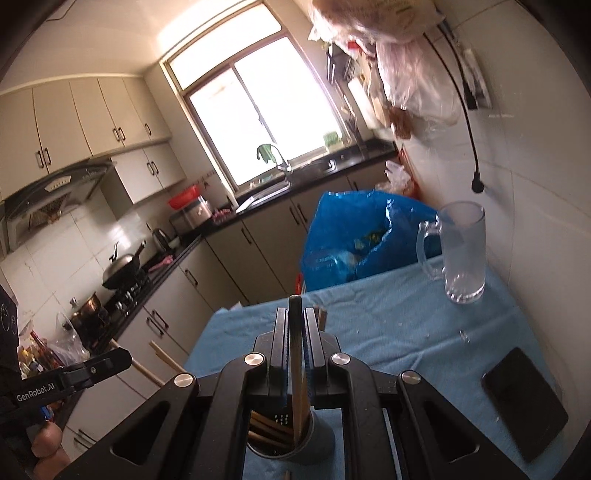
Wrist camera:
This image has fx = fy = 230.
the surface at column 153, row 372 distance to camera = 88.5 centimeters.
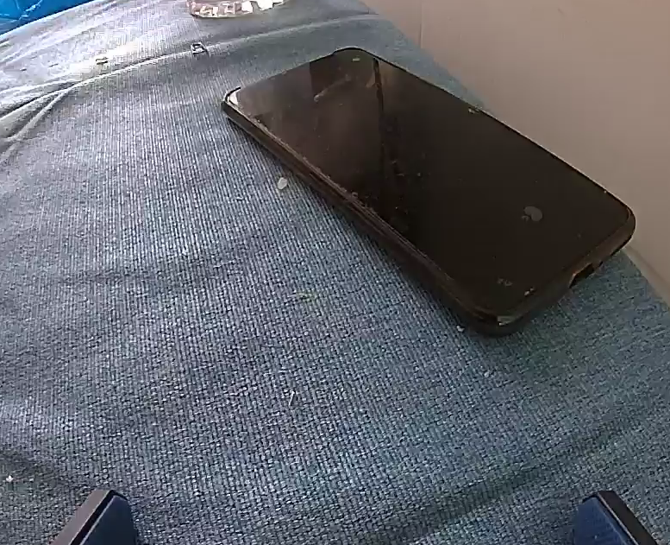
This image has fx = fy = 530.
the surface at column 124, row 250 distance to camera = 16.7 centimeters.
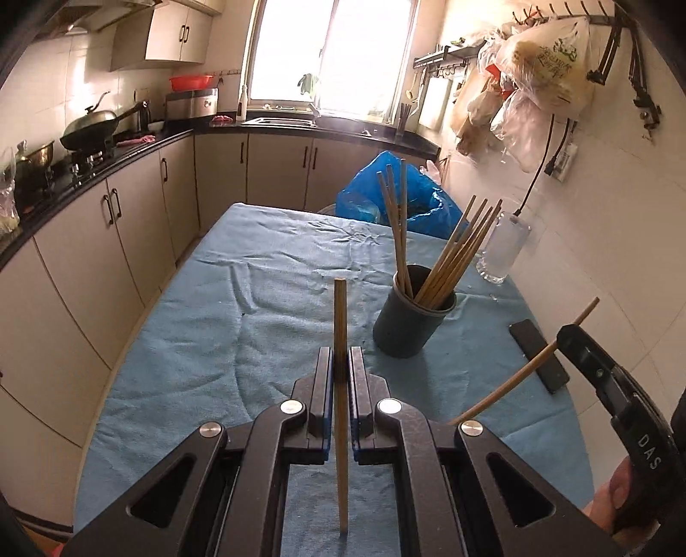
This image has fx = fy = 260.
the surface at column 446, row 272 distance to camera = 31.0 centimeters.
